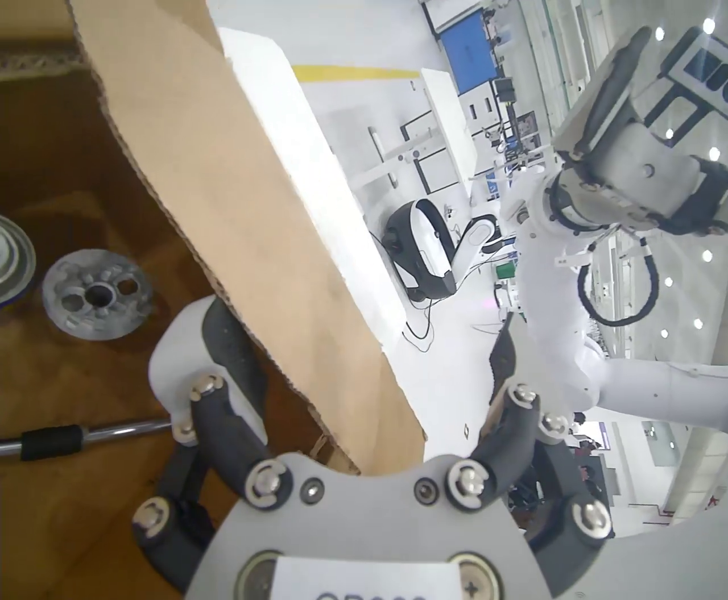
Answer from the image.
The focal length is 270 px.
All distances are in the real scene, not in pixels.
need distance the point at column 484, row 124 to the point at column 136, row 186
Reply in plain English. The distance is about 2.72 m.
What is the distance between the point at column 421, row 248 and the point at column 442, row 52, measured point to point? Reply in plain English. I get 4.93 m.
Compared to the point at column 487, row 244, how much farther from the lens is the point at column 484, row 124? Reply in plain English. I'd say 0.45 m.
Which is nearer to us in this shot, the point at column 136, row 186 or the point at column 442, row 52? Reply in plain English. Pretty sure it's the point at column 136, row 186.
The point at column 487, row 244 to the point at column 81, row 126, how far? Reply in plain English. Estimated: 1.90 m.
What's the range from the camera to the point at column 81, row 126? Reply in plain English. Its depth is about 0.14 m.
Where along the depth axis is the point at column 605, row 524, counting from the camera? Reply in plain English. It's about 0.06 m away.
